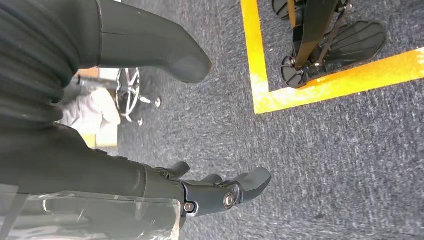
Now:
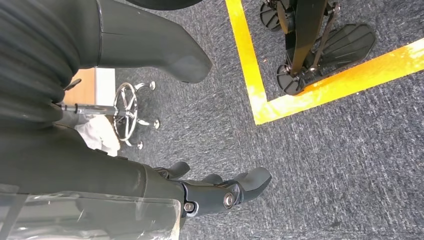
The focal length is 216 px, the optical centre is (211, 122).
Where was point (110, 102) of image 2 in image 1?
[113, 76]
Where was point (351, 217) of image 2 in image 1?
[335, 212]
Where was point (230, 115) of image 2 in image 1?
[231, 102]
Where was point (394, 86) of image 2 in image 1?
[396, 90]
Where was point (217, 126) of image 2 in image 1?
[217, 111]
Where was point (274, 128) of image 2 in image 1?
[272, 119]
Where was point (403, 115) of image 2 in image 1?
[400, 120]
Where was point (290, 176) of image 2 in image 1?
[282, 167]
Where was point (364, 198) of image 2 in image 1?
[350, 195]
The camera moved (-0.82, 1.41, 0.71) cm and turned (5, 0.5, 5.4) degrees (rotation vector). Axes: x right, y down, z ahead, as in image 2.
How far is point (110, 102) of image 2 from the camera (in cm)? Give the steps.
Match in image 1: (113, 76)
Lens distortion: small
Without the rotation = (113, 76) rotated by (-5, -0.5, -5.4) degrees = (109, 105)
Parallax in y = 105 - 102 = 3 px, too small to triangulate
Depth ≈ 152.6 cm
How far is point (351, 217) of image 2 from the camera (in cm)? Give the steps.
Match in image 1: (335, 212)
Lens distortion: small
Without the rotation = (335, 212) rotated by (-5, -0.5, -5.4) degrees = (346, 222)
Parallax in x = 346 - 351 = -5 px, too small to triangulate
Depth ≈ 56.1 cm
